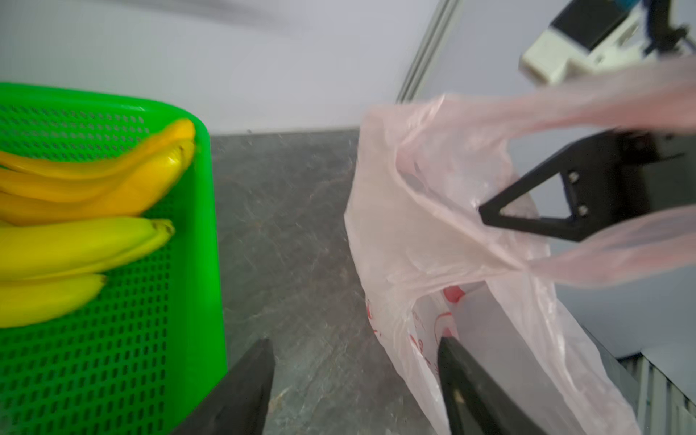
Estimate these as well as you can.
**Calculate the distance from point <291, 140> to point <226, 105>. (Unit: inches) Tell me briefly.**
5.1 inches or so.

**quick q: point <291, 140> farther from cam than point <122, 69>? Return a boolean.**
true

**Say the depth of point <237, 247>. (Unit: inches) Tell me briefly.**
12.7 inches from the camera.

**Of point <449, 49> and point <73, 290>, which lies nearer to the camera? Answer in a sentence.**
Point <73, 290> sits closer.

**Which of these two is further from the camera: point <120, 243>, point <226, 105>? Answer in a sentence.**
It would be point <226, 105>.

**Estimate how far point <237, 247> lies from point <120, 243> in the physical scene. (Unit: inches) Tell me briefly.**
Around 5.3 inches.

